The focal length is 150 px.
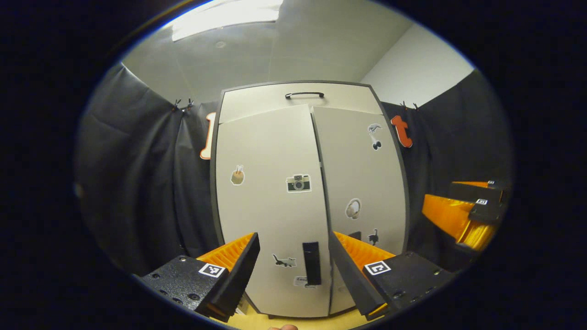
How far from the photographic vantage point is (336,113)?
31.1 centimetres

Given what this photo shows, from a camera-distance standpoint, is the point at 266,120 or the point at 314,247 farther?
the point at 266,120

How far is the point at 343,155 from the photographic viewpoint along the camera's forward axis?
0.288 metres

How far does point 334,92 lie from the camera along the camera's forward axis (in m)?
0.375

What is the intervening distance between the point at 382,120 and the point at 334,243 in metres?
0.374

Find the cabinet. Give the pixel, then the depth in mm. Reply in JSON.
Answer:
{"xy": [298, 94], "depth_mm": 365}

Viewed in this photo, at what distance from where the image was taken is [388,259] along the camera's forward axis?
61 millimetres

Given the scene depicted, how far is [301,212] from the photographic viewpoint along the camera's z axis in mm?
256

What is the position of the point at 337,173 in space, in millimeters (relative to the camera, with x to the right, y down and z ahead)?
(87, 15, 277)

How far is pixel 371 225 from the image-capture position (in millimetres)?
264

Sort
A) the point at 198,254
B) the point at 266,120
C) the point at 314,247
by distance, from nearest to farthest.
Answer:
1. the point at 314,247
2. the point at 266,120
3. the point at 198,254

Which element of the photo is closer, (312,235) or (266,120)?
(312,235)

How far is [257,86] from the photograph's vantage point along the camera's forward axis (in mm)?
399

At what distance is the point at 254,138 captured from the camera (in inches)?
12.20

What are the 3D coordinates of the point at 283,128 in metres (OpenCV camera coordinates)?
(-0.022, -0.094, 0.306)

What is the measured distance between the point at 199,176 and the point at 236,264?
2.375 feet

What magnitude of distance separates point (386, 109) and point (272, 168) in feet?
2.996

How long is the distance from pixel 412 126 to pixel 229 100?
1.091 m
